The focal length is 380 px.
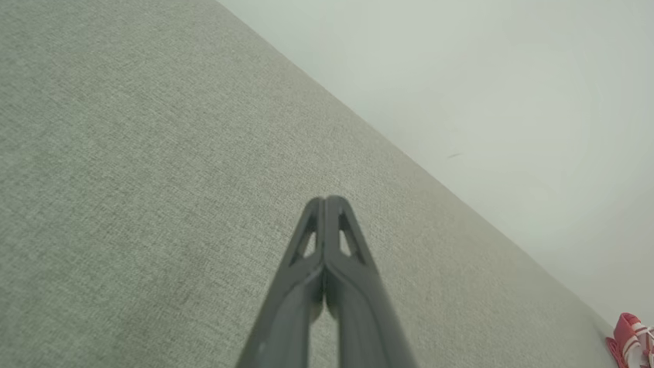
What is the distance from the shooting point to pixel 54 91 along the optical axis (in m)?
0.189

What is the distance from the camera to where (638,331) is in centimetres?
47.6

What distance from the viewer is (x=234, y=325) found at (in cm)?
17.2

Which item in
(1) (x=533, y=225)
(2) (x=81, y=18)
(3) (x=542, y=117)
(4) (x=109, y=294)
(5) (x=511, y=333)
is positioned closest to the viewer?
(4) (x=109, y=294)

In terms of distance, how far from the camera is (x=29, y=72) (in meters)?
0.188

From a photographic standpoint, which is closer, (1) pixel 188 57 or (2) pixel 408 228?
(1) pixel 188 57

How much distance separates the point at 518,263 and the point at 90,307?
47.6 cm

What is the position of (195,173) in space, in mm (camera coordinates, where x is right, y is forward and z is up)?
(-75, 212, 6)

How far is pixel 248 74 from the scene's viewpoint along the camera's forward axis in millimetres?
331

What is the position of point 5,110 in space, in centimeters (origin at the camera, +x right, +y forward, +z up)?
(-15.0, 16.7, 3.4)

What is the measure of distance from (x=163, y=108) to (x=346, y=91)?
42.9 cm

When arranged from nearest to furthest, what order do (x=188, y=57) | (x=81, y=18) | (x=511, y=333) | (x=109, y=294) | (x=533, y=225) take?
(x=109, y=294)
(x=81, y=18)
(x=188, y=57)
(x=511, y=333)
(x=533, y=225)

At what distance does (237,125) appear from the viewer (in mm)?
264

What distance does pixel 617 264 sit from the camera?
2.440ft

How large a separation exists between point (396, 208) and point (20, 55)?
0.283m

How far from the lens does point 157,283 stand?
0.534ft

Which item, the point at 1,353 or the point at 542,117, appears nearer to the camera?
the point at 1,353

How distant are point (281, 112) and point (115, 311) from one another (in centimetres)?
21.1

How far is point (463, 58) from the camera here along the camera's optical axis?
58.0 centimetres

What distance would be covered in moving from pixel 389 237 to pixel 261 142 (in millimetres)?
124

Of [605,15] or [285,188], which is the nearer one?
[285,188]

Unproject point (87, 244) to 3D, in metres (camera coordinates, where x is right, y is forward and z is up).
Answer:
(-0.102, 0.154, -0.026)

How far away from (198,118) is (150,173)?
0.205 feet
